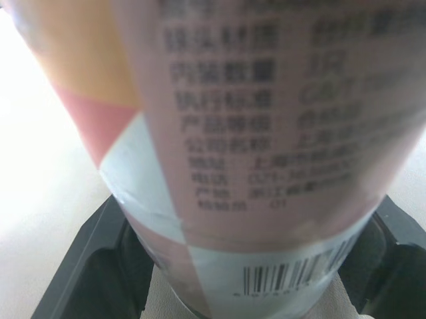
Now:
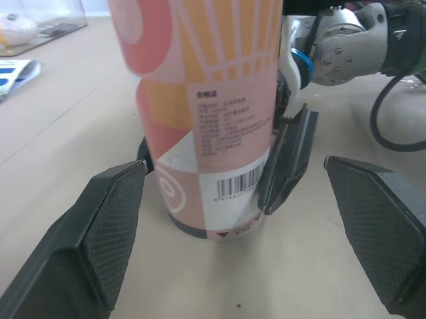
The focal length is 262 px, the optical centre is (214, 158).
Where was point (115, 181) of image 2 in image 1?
on the gripper
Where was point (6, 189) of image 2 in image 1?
out of view
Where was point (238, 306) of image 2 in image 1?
out of view
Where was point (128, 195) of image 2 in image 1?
on the gripper
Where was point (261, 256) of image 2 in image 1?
out of view
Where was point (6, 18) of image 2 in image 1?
out of view
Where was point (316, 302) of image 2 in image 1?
out of view
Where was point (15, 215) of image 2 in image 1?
out of view
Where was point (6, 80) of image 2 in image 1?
out of view
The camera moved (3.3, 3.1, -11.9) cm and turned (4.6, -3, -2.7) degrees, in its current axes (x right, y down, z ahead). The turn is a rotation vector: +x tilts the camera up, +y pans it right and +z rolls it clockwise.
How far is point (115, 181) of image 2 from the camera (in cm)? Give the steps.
In image 1: it moves with the camera, so can't triangulate
Depth by eye ≈ 7.4 cm
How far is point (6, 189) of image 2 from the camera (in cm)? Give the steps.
In image 1: out of view, so can't triangulate
Depth by eye ≈ 20.3 cm
